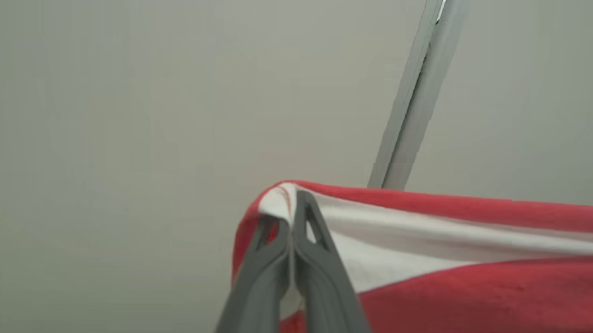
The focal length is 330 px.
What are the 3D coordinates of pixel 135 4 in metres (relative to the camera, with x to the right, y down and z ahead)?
(-0.211, -0.213, 0.435)

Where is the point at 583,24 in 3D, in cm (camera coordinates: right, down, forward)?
(49.3, -24.6, 54.8)

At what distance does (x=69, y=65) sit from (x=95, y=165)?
0.461ft

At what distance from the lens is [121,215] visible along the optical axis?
50.5cm

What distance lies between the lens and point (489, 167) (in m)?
0.60

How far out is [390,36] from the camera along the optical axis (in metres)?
0.50

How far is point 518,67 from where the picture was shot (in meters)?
0.56

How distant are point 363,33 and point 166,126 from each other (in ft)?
1.06

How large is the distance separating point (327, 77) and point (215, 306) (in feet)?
1.43

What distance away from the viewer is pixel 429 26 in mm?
510

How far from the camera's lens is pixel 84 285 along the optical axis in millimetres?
525

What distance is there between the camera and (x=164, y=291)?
21.69 inches

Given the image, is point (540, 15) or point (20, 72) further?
point (540, 15)

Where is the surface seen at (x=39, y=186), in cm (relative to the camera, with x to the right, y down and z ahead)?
(-37.7, 2.9, 47.3)

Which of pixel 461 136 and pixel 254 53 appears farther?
pixel 461 136

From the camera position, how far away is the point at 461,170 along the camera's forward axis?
1.952 feet

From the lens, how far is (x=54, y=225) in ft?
1.61

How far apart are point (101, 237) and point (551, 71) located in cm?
80.8

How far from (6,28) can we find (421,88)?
0.59 metres

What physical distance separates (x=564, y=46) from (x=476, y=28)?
181 millimetres

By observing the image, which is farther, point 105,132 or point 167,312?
point 167,312
